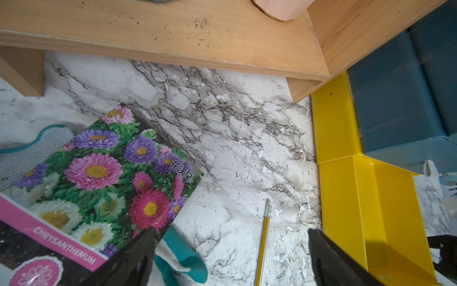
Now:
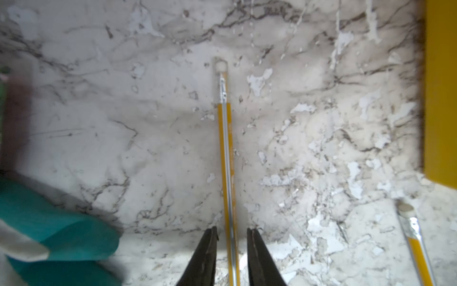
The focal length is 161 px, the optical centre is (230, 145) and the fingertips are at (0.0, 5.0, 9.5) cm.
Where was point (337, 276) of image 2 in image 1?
out of view
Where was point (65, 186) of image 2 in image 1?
[188, 232]
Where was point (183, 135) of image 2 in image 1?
[249, 224]
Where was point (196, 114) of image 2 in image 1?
[256, 217]
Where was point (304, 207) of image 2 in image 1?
[286, 278]
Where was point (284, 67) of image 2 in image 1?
[286, 210]
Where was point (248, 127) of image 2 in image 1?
[272, 229]
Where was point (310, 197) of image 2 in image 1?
[289, 272]
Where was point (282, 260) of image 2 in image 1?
out of view
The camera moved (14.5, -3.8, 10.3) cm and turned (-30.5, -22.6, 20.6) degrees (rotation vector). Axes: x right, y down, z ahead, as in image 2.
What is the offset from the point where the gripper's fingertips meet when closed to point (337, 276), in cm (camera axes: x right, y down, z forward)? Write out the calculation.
In image 1: out of view, so can't triangulate
Depth by eye ≈ 10.8 cm
Right of the camera ≈ 7.2 cm
Down from the camera ≈ 8.2 cm
From the fingertips = (right, down, depth) − fingertips = (7.2, 8.2, 10.8) − (0.0, 5.0, 9.5) = (7.2, 3.2, 1.3) cm
If I closed now, would that point be between the fingertips? no
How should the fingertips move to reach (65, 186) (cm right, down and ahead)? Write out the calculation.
In image 1: (188, 232)
Lens distortion: small
With the camera's turn undone = (188, 232) rotated by (30.5, 22.6, -20.6) degrees = (269, 137)
Shift in x = 269 − 65 = 204 px
Pixels from centre = 269 − 230 = 39 px
Depth = (focal length × move right − pixels from centre × move ahead) ÷ shift = (161 × 14.5 − 39 × 10.3) ÷ 204 = (2334.5 − 401.7) ÷ 204 = 1932.8 ÷ 204 = 9.5 cm
Right of the camera ≈ -9.8 cm
Down from the camera ≈ 2.2 cm
From the fingertips = (right, down, depth) − fingertips = (-9.8, 2.2, 9.5) − (0.0, 5.0, 9.5) = (-9.8, -2.8, 0.0) cm
If I closed now, would that point be between the fingertips? no
